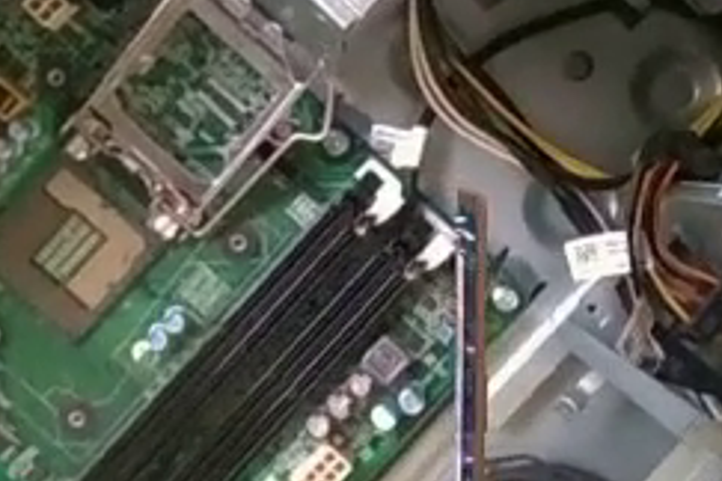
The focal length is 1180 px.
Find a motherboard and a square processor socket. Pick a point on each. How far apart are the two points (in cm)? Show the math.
Motherboard: pixel (16, 289), depth ≈ 36.3 cm
Square processor socket: pixel (69, 247), depth ≈ 36.4 cm
Difference across the image ≈ 2.1 cm
Depth difference = 36.4 - 36.3 = 0.1 cm
Distance = √(difference across the image² + depth difference²) = √(2.1² + 0.1²) = 2.1 cm
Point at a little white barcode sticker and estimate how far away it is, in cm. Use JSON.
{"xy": [598, 259], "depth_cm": 35.0}
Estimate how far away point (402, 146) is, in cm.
36.9
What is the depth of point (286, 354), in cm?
36.4
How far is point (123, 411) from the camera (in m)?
0.370
